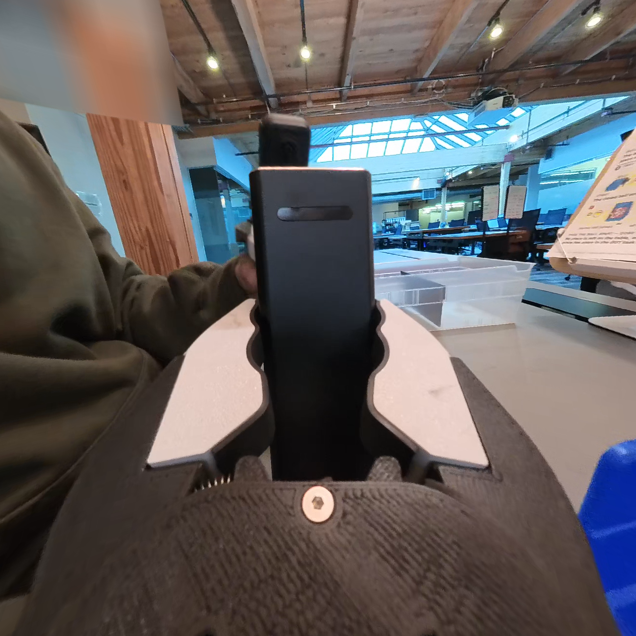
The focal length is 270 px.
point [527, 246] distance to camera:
339 centimetres
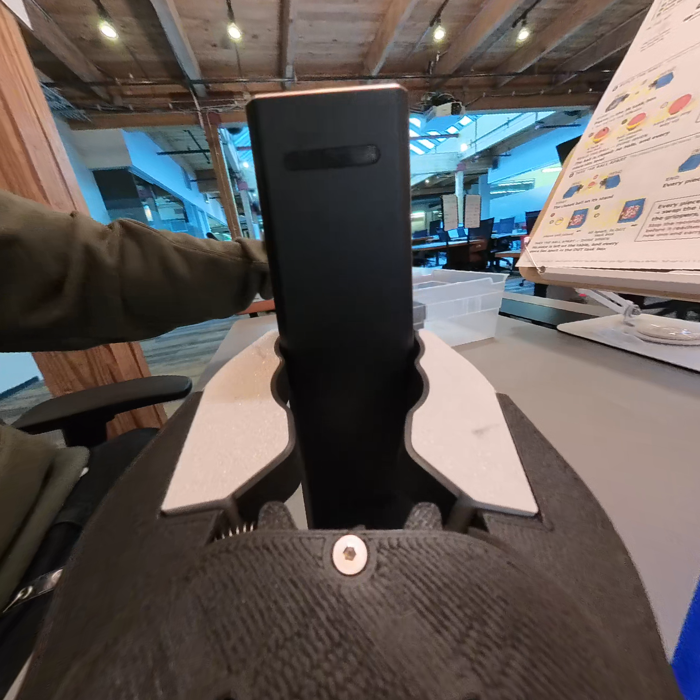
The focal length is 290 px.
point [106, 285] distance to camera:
33 centimetres
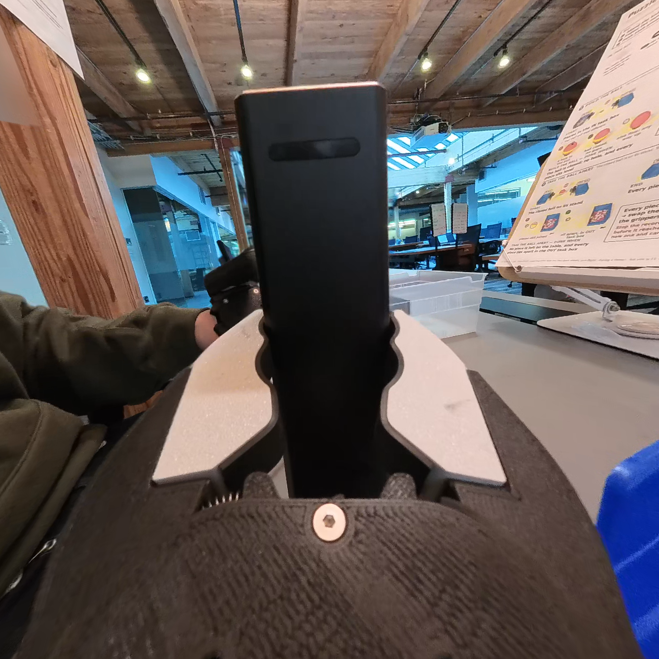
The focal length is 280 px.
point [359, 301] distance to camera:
10 centimetres
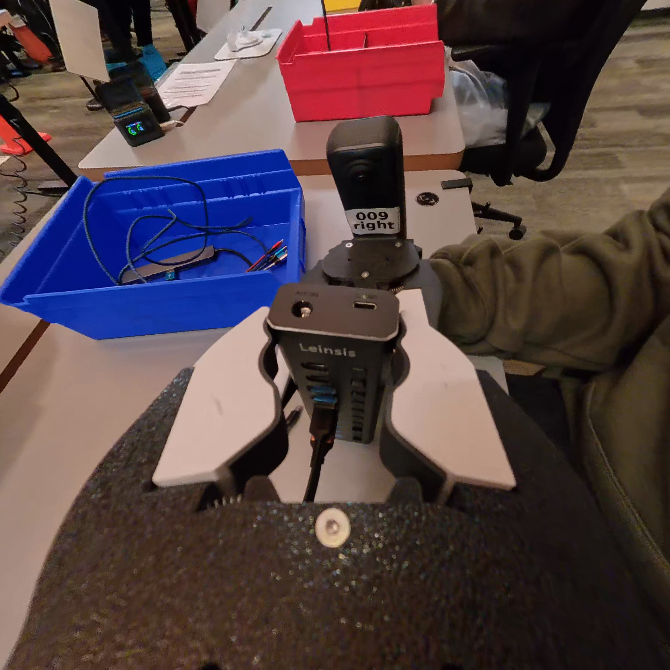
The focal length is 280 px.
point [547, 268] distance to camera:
26 centimetres
